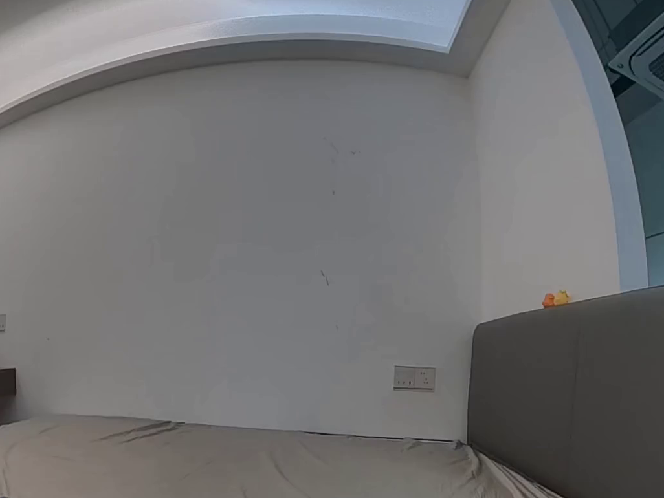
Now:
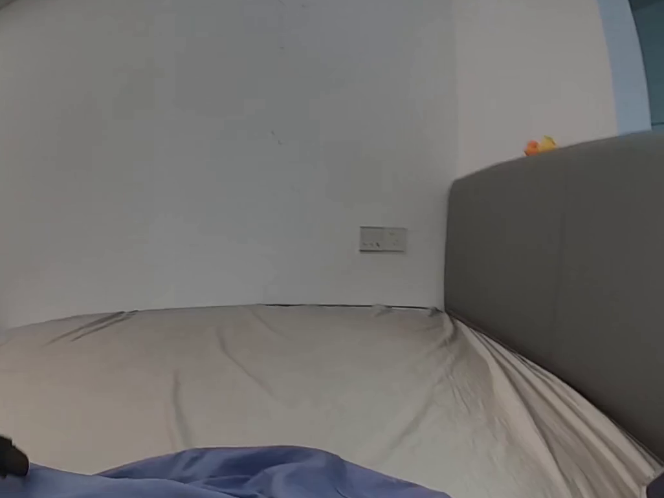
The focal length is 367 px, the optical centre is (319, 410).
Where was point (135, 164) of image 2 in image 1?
[197, 285]
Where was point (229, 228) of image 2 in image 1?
[278, 358]
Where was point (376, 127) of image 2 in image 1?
[413, 274]
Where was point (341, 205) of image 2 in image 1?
[379, 346]
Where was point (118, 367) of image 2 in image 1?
[182, 478]
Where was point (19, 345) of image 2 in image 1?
[69, 434]
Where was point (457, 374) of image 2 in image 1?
out of view
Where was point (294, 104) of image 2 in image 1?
[342, 248]
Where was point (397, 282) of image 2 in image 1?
[425, 417]
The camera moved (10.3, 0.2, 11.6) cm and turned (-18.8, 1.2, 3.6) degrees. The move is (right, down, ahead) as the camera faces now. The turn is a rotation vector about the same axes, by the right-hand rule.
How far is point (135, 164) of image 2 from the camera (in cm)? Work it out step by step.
In image 1: (197, 285)
Lens distortion: too large to triangulate
Estimated depth ≈ 107.7 cm
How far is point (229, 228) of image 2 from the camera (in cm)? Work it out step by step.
In image 1: (278, 358)
Lens distortion: too large to triangulate
Estimated depth ≈ 122.1 cm
